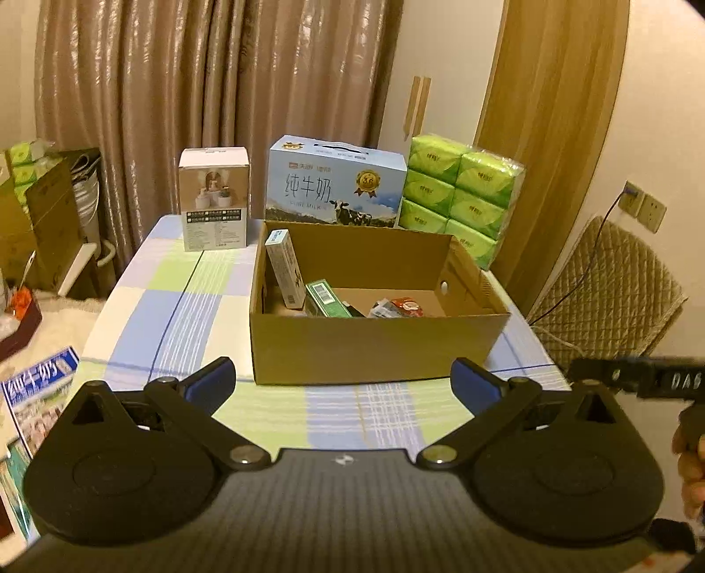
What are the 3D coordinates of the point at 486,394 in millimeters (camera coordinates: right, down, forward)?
(48, 39, 100)

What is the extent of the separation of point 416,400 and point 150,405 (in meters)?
0.41

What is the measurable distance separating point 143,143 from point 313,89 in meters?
0.83

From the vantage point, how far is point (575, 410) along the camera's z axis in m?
0.07

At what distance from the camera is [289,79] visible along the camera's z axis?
1.22 metres

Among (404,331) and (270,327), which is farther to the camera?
(404,331)

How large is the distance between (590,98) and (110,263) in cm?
209.5

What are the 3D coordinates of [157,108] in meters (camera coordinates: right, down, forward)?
(-0.860, -0.794, 1.185)

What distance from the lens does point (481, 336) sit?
16.28 inches

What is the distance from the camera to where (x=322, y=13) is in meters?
1.04

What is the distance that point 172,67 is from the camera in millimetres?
1063

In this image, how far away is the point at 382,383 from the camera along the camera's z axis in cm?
44.6

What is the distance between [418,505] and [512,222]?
38.09 inches

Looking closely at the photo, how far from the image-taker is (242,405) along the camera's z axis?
0.38 metres

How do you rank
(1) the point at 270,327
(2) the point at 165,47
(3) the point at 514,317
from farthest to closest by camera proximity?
(2) the point at 165,47, (3) the point at 514,317, (1) the point at 270,327

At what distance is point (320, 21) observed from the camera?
1.07 meters

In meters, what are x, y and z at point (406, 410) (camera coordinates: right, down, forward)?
(0.083, 0.174, 0.413)

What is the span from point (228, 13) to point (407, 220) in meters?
1.17

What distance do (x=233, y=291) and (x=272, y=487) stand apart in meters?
0.53

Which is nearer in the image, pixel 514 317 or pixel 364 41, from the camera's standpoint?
pixel 514 317

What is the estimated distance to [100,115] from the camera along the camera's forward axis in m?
1.06

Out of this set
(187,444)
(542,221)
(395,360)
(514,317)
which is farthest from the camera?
(542,221)

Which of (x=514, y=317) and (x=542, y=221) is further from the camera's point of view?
(x=542, y=221)
